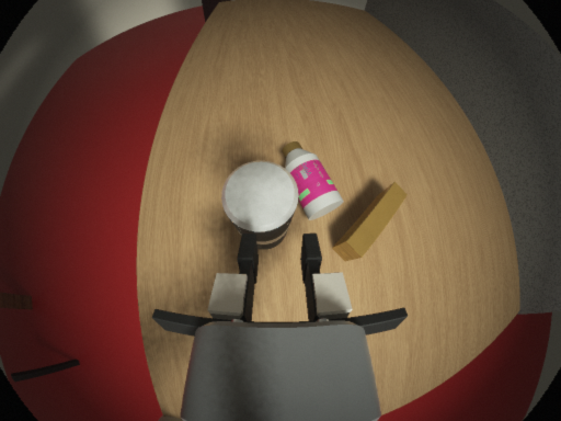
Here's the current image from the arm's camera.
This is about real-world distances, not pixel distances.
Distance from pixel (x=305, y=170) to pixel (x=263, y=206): 11.3 centimeters
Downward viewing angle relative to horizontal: 71 degrees
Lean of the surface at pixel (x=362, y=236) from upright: 89 degrees
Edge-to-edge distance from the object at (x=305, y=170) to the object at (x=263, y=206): 2.3 centimeters
